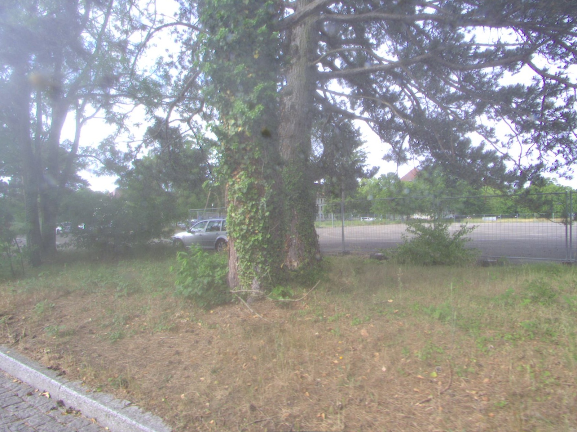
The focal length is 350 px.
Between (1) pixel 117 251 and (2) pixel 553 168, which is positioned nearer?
(2) pixel 553 168

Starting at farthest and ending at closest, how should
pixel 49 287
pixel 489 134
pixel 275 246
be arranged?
pixel 489 134 → pixel 49 287 → pixel 275 246

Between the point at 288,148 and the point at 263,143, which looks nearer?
the point at 263,143

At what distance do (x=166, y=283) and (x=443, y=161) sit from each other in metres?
10.9

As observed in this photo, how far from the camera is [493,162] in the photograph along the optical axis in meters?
8.20

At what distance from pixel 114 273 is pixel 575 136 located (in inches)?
394

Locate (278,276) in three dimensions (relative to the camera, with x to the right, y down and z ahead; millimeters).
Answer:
(-132, 794, 4822)

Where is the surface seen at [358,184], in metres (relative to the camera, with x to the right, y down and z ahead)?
(2.88, -1.23, 14.37)

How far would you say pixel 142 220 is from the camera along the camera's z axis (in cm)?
1101

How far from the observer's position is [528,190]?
8611 mm

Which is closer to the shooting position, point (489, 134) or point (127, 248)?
point (489, 134)

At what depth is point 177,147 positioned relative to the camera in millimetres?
11230

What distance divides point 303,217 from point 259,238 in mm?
2362

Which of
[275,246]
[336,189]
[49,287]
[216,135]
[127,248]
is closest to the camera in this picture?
[216,135]

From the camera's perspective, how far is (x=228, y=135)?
14.9ft

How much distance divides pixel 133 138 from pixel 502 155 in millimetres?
10599

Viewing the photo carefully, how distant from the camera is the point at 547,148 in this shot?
7275mm

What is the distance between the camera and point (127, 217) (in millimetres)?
11982

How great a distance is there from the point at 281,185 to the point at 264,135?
2.38 feet

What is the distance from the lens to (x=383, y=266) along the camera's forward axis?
930cm

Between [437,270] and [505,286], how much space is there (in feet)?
9.40

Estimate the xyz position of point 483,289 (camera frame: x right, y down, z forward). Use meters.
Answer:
(3.01, 1.09, 5.28)

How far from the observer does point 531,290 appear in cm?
517
